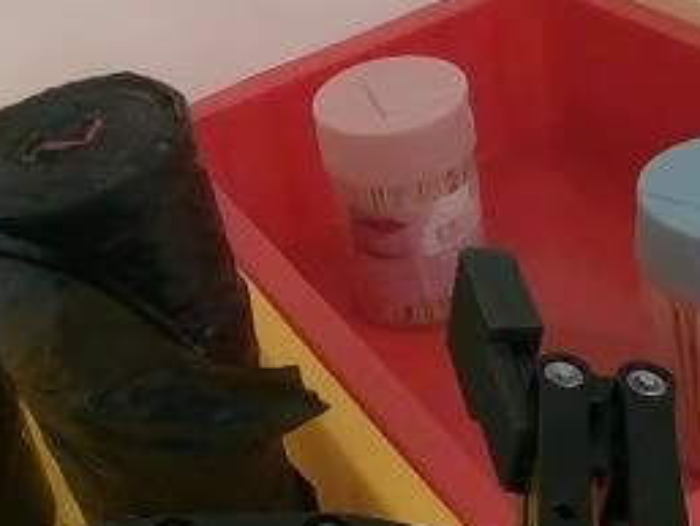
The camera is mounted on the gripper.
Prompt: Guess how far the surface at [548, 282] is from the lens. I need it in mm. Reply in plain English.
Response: In this image, the depth of the surface at [548, 282] is roughly 398mm.

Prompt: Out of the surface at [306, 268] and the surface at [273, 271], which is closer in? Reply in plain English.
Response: Of the surface at [306, 268] and the surface at [273, 271], the lower depth value goes to the surface at [273, 271].

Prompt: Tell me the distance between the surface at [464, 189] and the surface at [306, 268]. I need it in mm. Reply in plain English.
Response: Measured point to point, the surface at [464, 189] and the surface at [306, 268] are 83mm apart.

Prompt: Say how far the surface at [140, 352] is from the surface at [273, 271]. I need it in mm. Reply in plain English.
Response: The straight-line distance between the surface at [140, 352] and the surface at [273, 271] is 115mm.

